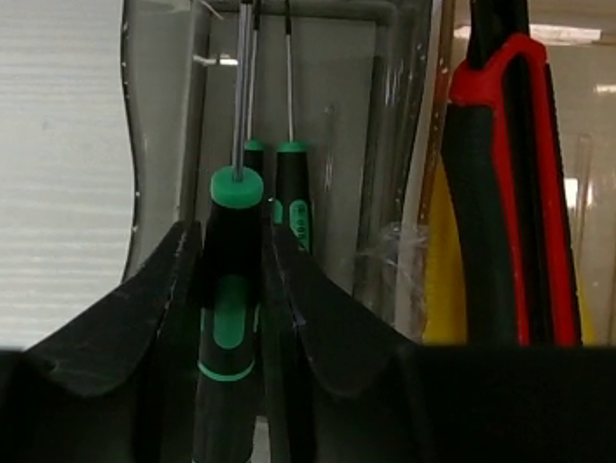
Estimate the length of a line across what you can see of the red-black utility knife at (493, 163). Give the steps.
Physical size ≈ 3.2 cm
Edges: (445, 169), (560, 155)
Size in pixels = sqrt((560 - 445)^2 + (169 - 155)^2) = 116 px
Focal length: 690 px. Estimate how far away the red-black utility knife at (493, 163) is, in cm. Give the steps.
Depth = focal length * physical size / size in pixels = 690 * 3.2 / 116 = 19.0 cm
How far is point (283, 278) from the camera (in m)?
0.106
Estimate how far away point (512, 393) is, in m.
0.032
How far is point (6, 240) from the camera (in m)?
0.258
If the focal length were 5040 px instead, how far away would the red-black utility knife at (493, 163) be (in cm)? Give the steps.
Depth = focal length * physical size / size in pixels = 5040 * 3.2 / 116 = 139.0 cm
